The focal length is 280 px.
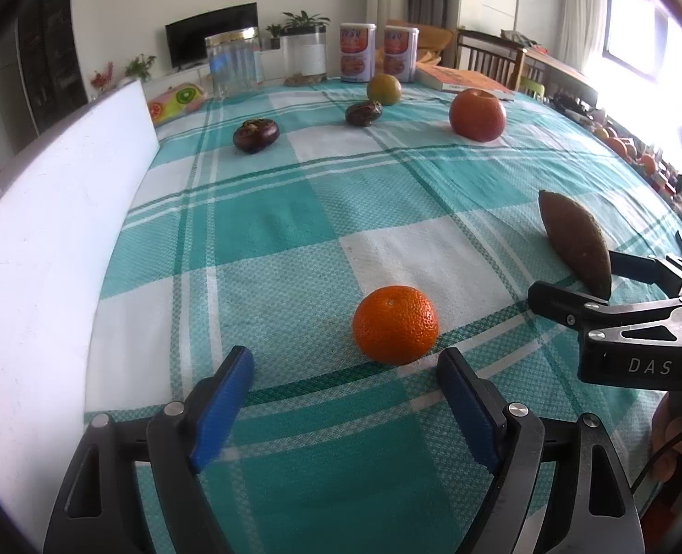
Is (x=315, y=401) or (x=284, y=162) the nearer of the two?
(x=315, y=401)

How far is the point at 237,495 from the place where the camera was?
8.0cm

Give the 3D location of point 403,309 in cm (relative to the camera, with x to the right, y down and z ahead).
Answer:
(2.3, 1.2, 10.4)

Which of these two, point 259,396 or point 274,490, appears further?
point 259,396

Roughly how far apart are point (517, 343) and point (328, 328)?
0.095 metres

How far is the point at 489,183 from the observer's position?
0.212 meters

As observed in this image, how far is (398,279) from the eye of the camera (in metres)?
0.145

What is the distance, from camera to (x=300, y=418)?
0.103 metres

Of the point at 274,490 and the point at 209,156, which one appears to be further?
the point at 209,156

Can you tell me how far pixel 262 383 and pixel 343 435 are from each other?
0.041 m

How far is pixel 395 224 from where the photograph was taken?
6.84 inches

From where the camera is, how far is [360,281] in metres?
0.145

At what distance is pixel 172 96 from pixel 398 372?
0.498 m

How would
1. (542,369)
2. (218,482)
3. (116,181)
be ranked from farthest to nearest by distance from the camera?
(116,181) > (542,369) > (218,482)

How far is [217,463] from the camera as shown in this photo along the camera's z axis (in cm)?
8.8

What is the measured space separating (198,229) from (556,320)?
0.220 meters

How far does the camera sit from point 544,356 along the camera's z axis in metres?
0.113

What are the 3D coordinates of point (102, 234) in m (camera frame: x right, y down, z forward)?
(-0.172, -0.030, 0.148)

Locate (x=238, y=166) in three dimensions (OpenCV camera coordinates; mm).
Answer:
(-91, -97, 224)

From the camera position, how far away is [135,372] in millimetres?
109

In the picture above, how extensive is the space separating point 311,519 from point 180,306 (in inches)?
4.73

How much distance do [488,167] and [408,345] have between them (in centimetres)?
21.7

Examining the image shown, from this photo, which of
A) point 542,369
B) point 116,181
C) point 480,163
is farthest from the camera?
point 480,163
